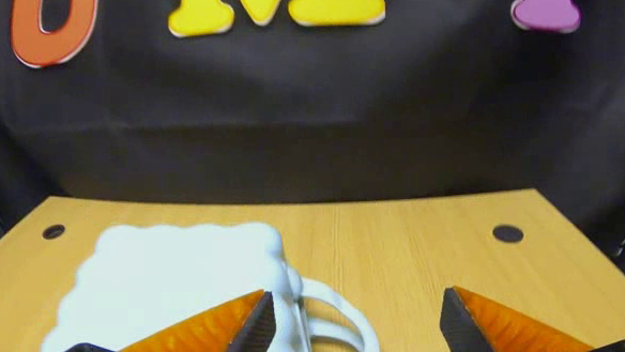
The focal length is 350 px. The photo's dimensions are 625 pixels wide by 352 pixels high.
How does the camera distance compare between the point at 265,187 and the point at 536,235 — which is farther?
the point at 265,187

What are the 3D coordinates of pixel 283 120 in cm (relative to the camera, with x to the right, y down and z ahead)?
(-4.7, -9.6, 51.6)

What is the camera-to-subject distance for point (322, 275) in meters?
0.441

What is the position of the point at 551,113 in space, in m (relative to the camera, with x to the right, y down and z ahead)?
(0.417, -0.119, 0.481)

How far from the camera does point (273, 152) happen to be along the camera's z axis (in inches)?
21.55

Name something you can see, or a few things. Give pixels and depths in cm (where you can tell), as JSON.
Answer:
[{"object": "pale wooden tabletop", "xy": [410, 264], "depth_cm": 44.2}, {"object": "suitcase", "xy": [174, 273]}, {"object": "cloth wall", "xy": [324, 115], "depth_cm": 50.9}]

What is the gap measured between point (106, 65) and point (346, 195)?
0.504 metres

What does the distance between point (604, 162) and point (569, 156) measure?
0.102 m

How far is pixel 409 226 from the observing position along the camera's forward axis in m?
0.522

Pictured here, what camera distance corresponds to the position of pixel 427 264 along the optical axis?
439 mm

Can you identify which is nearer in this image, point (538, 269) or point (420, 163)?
point (538, 269)

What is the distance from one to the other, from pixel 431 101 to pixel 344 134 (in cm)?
15.0

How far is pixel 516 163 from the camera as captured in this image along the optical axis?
1.749 ft

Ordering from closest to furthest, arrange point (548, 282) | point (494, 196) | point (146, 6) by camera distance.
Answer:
point (548, 282), point (146, 6), point (494, 196)

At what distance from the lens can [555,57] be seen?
0.433 metres

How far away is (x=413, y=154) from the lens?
21.15 inches

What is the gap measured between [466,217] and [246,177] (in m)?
0.380

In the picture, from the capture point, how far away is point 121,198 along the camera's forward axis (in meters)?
0.621
